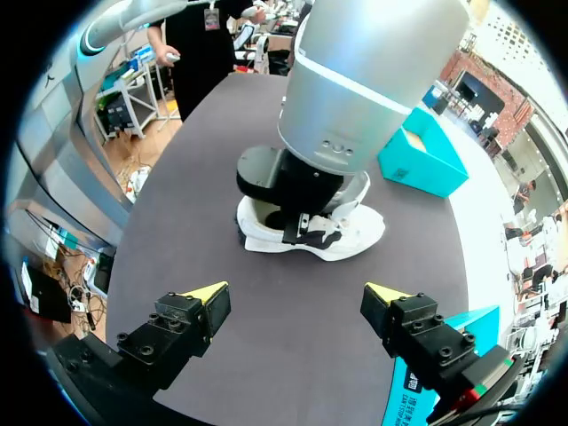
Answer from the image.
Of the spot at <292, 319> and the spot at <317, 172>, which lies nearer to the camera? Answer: the spot at <317, 172>
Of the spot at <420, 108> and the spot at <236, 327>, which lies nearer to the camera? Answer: the spot at <236, 327>
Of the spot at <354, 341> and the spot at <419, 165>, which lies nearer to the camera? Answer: the spot at <354, 341>
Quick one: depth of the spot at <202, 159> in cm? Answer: around 41.8 centimeters
